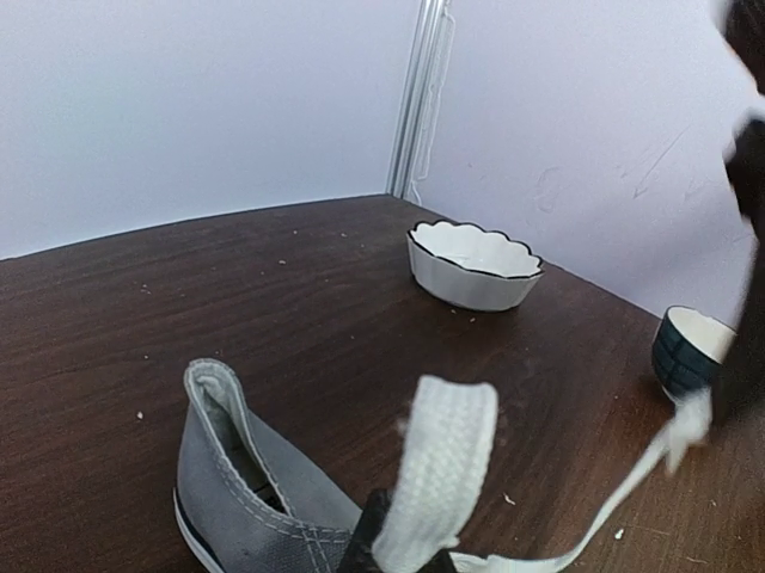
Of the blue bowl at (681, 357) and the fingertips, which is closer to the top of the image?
The blue bowl at (681, 357) is closer to the top edge than the fingertips.
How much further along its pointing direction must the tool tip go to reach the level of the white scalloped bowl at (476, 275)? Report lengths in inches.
10.1in ahead.
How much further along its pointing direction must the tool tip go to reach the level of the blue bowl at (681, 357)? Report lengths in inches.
6.1in ahead.
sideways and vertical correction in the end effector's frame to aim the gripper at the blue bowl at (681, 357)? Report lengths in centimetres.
You'd move 22.5cm to the right and 6.2cm down.
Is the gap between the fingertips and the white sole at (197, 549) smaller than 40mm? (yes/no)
no
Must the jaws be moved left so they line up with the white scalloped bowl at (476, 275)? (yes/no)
no
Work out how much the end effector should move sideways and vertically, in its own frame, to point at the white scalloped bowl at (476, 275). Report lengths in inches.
Shift 2.7in to the right and 1.4in down.
